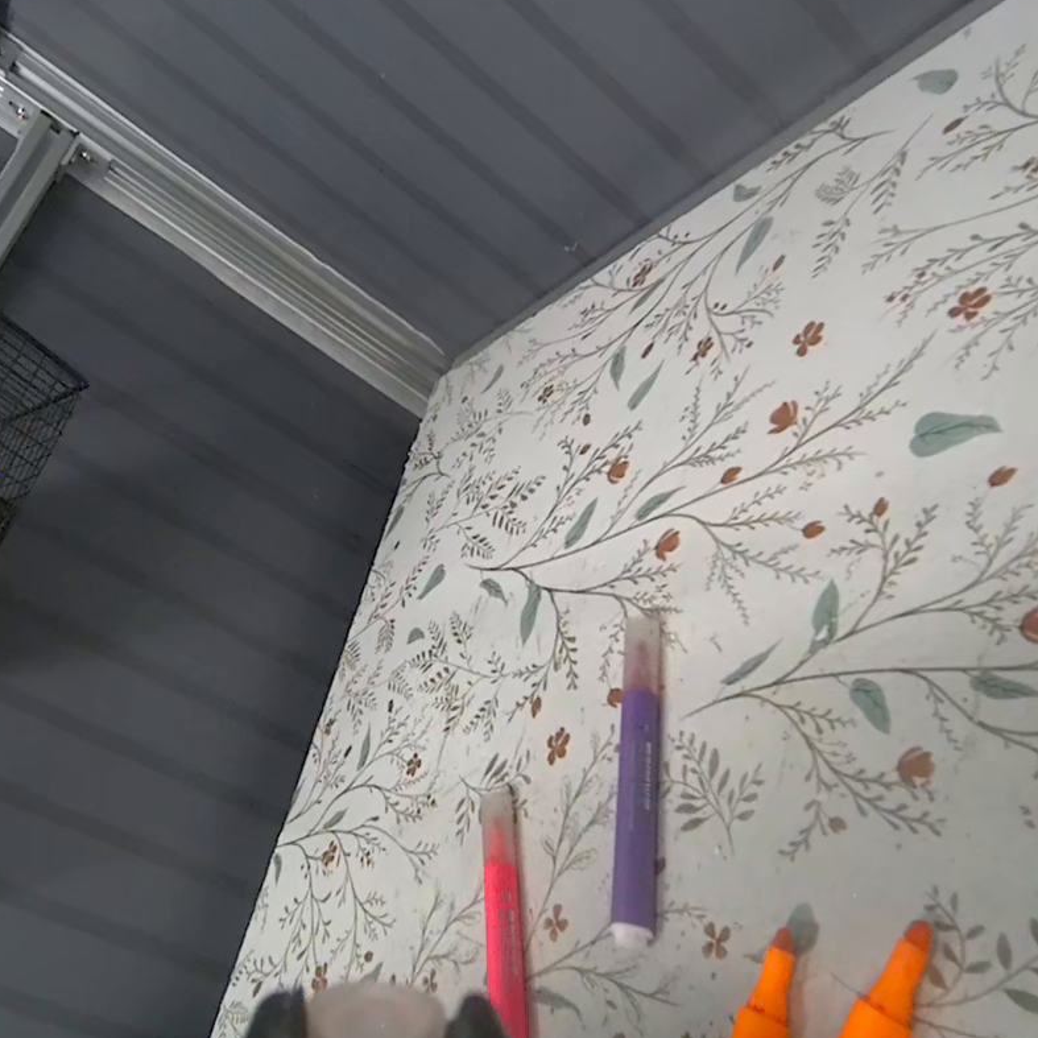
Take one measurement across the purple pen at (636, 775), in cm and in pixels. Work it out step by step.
Physical size ≈ 13.5 cm
Opposite edges: (633, 946), (640, 611)
Apparent size = √((640 - 633)² + (946 - 611)²) = 335 px
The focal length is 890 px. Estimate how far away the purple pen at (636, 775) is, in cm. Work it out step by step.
Depth = focal length × physical size / apparent size = 890 × 13.5 / 335 = 35.9 cm
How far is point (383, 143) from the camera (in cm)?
64.9
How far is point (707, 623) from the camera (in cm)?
38.3
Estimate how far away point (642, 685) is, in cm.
38.1
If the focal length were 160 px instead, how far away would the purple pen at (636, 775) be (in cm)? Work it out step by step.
Depth = focal length × physical size / apparent size = 160 × 13.5 / 335 = 6.4 cm
